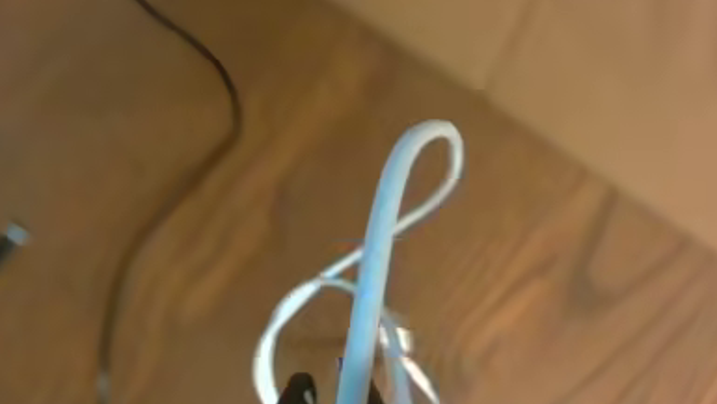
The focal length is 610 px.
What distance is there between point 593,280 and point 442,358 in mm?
124

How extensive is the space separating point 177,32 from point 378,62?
0.556ft

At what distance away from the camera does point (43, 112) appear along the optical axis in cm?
47.2

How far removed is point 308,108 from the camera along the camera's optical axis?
481mm

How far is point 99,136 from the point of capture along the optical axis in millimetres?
468

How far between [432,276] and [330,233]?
8.1cm

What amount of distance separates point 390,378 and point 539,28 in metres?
0.251

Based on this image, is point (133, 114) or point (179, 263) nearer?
point (179, 263)

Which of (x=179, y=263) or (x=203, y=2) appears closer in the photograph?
(x=179, y=263)

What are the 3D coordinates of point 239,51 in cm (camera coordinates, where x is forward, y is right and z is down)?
(49.5, -9.9, -12.4)

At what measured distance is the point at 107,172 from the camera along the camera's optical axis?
45.9cm

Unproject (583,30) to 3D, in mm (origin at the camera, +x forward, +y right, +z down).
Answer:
(372, 134, -102)

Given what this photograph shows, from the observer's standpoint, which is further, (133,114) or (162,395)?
(133,114)

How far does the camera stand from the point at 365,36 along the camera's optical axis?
50.2 centimetres

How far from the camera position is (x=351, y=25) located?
505mm

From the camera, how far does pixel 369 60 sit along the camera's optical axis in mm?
495

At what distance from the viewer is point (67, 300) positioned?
0.428m
